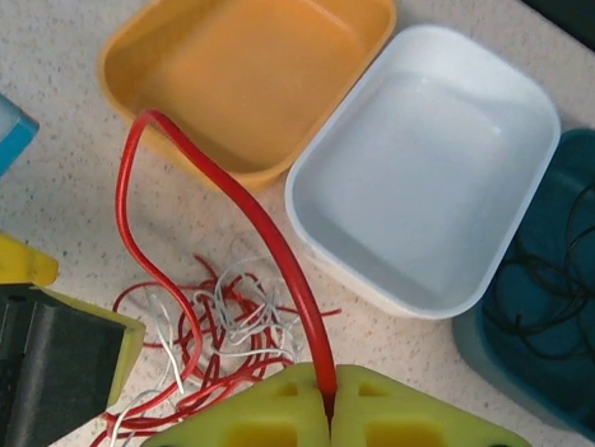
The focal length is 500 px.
Question: Could you estimate how far the orange tray at (x=246, y=37) is from the camera?
A: 0.15 m B: 0.26 m C: 0.46 m D: 0.80 m
Answer: C

Question: I need the depth offset of pixel (x=496, y=297) relative to pixel (x=357, y=274), please.
A: 0.15 m B: 0.08 m
Answer: B

Question: What depth would a depth sensor at the camera report for pixel (x=79, y=280)?
A: 0.37 m B: 0.72 m
Answer: A

Question: Depth reading at pixel (x=545, y=385)?
A: 0.40 m B: 0.81 m
Answer: A

Question: I'd like the distance from the camera to pixel (x=264, y=420).
A: 0.04 m B: 0.03 m C: 0.07 m
Answer: C

Question: What is the depth value of pixel (x=347, y=376)?
A: 0.08 m B: 0.04 m C: 0.02 m D: 0.01 m
Answer: A

Question: depth from camera for pixel (x=404, y=330)
A: 0.87 m B: 0.40 m
Answer: B

